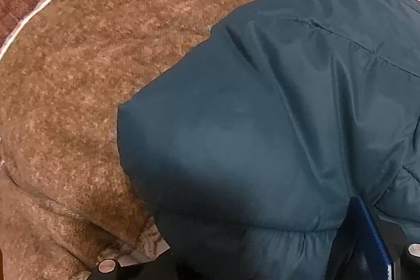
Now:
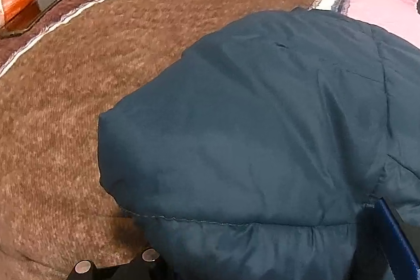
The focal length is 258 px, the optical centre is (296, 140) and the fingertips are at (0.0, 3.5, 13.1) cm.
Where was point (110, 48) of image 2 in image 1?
out of view
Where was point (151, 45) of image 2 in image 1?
out of view
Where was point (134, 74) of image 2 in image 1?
[179, 18]
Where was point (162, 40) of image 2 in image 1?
out of view
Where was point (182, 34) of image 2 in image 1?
out of view
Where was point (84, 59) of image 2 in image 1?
out of view
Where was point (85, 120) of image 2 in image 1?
[120, 60]
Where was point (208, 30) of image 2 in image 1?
out of view
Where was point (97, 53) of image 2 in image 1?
out of view
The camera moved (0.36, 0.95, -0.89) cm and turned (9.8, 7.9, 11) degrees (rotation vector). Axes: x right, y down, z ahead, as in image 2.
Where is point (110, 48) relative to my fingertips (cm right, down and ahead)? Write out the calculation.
In image 1: out of view, so can't triangulate
Estimated depth ≈ 20.0 cm
Right of the camera ≈ -19.1 cm
Down from the camera ≈ -9.5 cm
Offset = (right, down, depth) − fingertips = (-19.1, -9.5, 20.0) − (0.0, 3.5, 13.1) = (-19.1, -13.0, 6.9) cm
Between the fingers? no
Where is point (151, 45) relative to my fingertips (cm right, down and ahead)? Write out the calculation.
In image 1: out of view, so can't triangulate
Estimated depth ≈ 22.1 cm
Right of the camera ≈ -14.9 cm
Down from the camera ≈ -9.9 cm
Offset = (right, down, depth) − fingertips = (-14.9, -9.9, 22.1) − (0.0, 3.5, 13.1) = (-14.9, -13.4, 9.0) cm
Between the fingers? no
